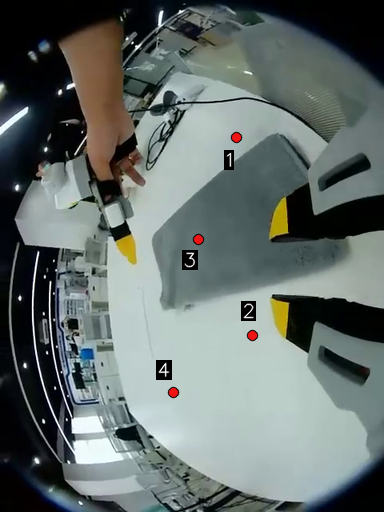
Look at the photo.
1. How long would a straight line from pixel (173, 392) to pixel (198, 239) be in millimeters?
About 380 mm.
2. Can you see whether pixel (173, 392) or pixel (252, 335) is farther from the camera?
Pixel (173, 392).
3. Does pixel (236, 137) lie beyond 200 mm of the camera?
Yes.
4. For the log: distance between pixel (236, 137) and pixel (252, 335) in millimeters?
About 340 mm.
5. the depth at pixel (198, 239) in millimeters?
About 297 mm.
